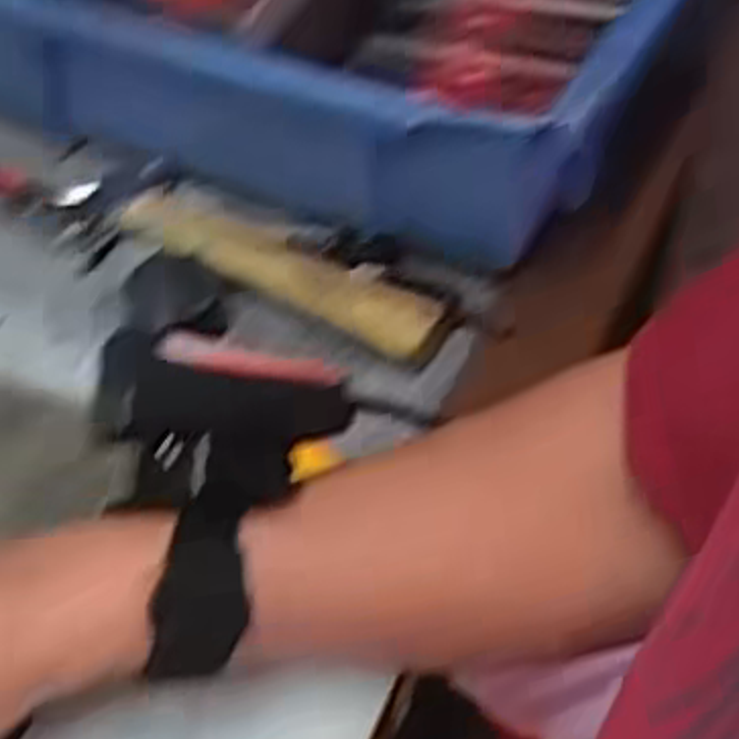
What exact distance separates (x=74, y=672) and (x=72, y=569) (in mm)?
29

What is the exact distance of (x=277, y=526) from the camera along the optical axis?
0.38m

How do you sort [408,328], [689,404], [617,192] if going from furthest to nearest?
1. [617,192]
2. [408,328]
3. [689,404]

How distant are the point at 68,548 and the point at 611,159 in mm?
273

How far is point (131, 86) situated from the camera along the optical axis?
1.808 ft

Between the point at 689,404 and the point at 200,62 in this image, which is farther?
the point at 200,62

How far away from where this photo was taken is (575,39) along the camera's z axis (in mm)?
628

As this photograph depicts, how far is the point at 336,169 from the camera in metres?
0.51

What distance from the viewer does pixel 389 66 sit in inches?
23.81

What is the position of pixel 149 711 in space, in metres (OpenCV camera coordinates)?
(-0.064, 0.100, 0.390)

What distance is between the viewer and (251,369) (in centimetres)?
38.9

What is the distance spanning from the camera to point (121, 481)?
39.4 centimetres

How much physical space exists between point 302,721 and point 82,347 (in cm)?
18.1

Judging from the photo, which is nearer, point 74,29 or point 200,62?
point 200,62

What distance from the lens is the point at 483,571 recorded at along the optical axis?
0.39 metres

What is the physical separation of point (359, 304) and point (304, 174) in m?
0.06

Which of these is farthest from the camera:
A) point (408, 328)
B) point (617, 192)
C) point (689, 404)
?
point (617, 192)

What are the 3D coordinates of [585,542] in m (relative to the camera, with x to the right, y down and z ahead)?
(0.060, 0.049, 0.397)

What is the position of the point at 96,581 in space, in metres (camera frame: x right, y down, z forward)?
(-0.075, 0.058, 0.368)

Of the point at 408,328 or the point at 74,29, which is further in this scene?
the point at 74,29

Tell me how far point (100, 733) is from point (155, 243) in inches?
8.63

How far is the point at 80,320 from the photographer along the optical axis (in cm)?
52.4

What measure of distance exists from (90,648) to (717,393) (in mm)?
177
